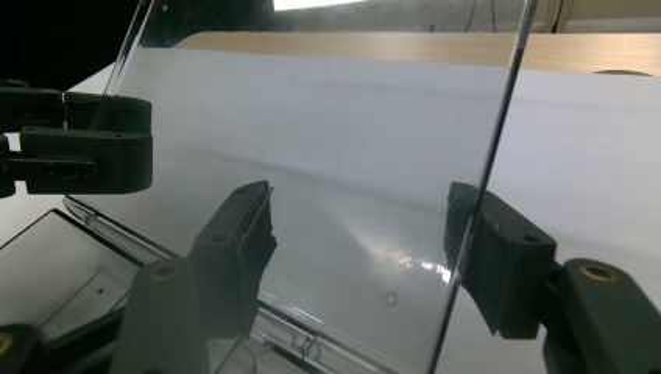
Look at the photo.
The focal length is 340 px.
Tell me the distance from the camera to the lid located at <328, 133>.
Options: 0.339 metres | 0.155 metres | 0.229 metres | 0.105 metres
0.229 metres
please estimate depth for the spot at <402, 338>
Options: 0.127 metres | 0.033 metres | 0.052 metres | 0.081 metres
0.127 metres
how far is it the lid located at <328, 133> to the spot at <633, 151>
Options: 0.164 metres | 0.323 metres
0.164 metres
Compared with the spot at <318, 117>, is the spot at <69, 123> closer to the camera?
Options: No | Yes
Yes
How much farther into the scene does the spot at <388, 84> lie than the spot at <376, 137>?
Options: 0.041 metres | 0.068 metres
0.041 metres
How much distance separates the camera from the spot at <633, 151>?
Options: 0.114 metres | 0.164 metres | 0.079 metres
0.164 metres
